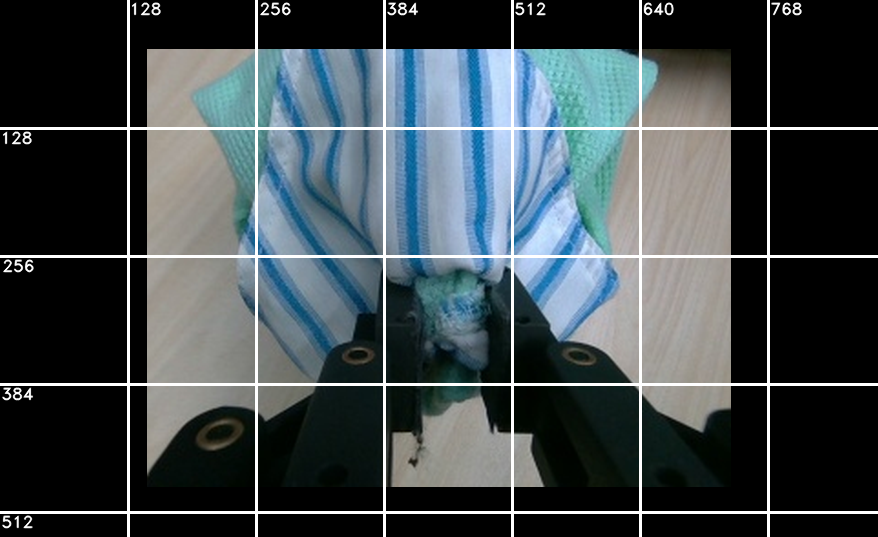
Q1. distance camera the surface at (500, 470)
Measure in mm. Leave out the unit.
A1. 180

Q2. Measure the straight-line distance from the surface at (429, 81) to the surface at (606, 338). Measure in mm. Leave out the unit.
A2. 174

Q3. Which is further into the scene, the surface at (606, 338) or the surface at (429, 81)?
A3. surface at (606, 338)

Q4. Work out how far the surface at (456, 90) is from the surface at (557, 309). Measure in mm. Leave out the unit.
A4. 62

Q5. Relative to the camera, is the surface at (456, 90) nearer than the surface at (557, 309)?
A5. yes

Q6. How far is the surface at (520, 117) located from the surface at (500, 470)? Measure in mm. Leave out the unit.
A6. 156

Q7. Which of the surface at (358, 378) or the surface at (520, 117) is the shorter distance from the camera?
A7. surface at (358, 378)

